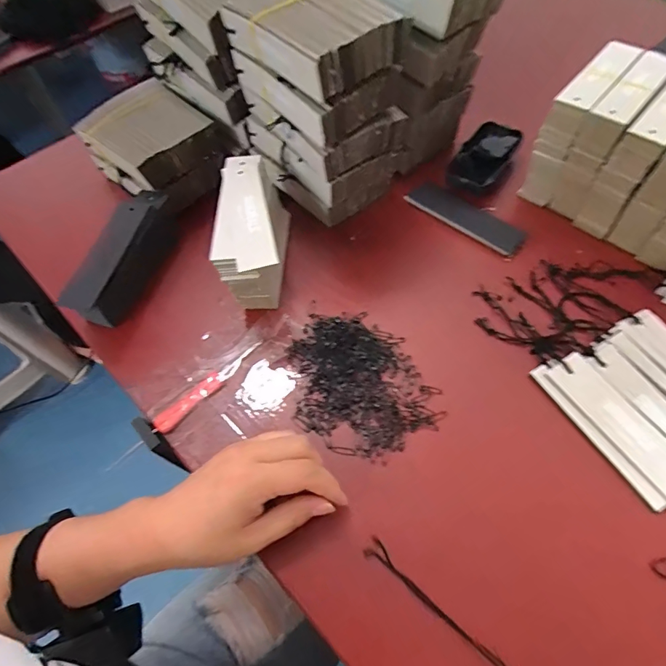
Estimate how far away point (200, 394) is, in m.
0.380
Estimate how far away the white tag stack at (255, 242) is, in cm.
41.0
